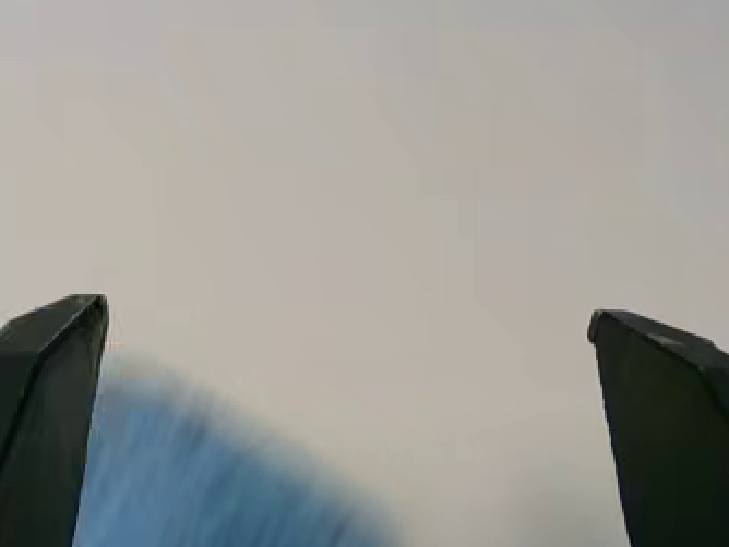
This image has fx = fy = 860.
Where along the depth axis is pixel (214,423), counting from the camera in m? Number only. Answer: 0.251
From where this photo was taken, how far away is pixel (134,240) in m? Number only. Answer: 0.294
What's the depth of pixel (291,450) in this frame in m? Number only. Answer: 0.249
